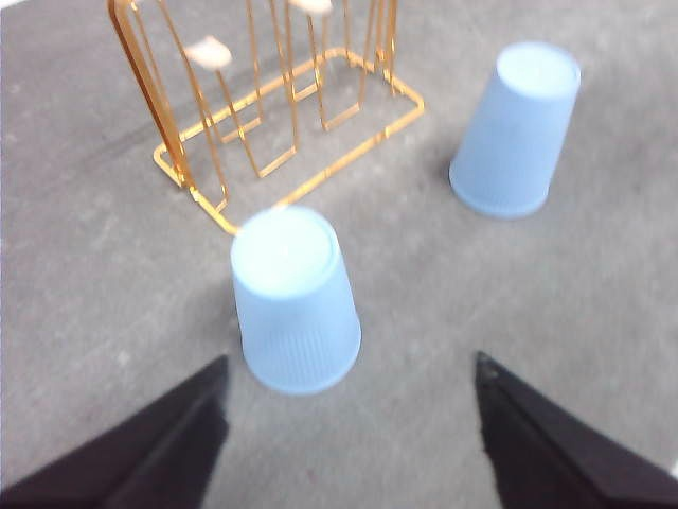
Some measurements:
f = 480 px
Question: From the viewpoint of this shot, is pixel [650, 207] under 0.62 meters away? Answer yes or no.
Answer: yes

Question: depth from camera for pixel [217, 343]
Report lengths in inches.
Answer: Close to 13.5 inches.

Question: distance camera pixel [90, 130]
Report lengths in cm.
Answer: 46.1 centimeters.

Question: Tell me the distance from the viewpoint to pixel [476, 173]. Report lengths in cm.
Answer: Its depth is about 38.6 centimeters.

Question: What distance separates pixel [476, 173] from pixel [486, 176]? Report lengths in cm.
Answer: They're about 1.0 centimeters apart.

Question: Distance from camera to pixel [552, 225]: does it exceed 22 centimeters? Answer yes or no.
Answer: yes

